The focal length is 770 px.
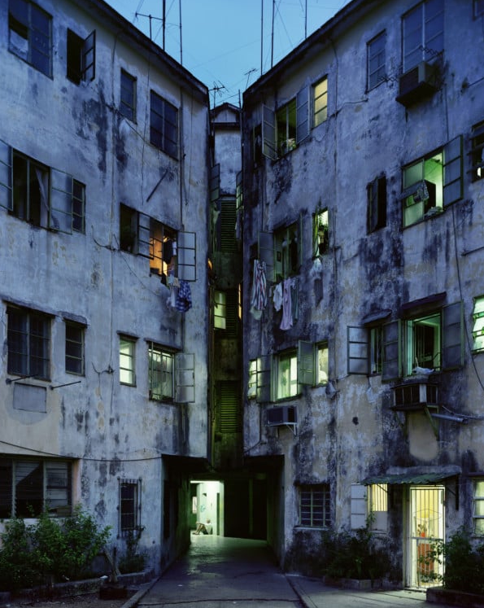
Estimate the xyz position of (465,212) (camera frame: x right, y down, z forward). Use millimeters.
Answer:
(4814, -1961, 16612)

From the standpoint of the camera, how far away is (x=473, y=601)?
14.3 meters

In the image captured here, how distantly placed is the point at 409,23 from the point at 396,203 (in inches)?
178

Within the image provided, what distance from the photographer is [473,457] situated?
15749mm

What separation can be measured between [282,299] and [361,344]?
3995 millimetres

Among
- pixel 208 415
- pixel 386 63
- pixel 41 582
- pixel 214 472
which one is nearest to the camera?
pixel 41 582

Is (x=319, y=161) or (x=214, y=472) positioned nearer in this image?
(x=319, y=161)

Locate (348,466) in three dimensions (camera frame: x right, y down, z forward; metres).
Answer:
(2.71, 4.14, 19.72)

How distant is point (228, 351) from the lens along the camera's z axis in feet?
95.5

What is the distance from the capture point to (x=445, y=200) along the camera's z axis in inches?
674

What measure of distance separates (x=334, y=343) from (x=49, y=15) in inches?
433

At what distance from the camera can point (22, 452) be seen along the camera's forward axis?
55.2ft

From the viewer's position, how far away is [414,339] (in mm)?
18113

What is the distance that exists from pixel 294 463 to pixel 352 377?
11.6 ft

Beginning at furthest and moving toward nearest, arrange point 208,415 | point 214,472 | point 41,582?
point 214,472 > point 208,415 > point 41,582

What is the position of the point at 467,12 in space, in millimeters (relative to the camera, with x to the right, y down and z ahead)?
(5031, -6502, 17191)

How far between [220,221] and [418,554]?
16.8 meters

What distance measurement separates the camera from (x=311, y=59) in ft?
75.1

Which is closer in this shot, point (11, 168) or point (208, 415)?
point (11, 168)

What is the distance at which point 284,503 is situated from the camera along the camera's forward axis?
881 inches

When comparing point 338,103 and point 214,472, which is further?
point 214,472

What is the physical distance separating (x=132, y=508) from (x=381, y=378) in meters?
7.33

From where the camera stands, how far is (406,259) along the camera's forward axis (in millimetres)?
18361
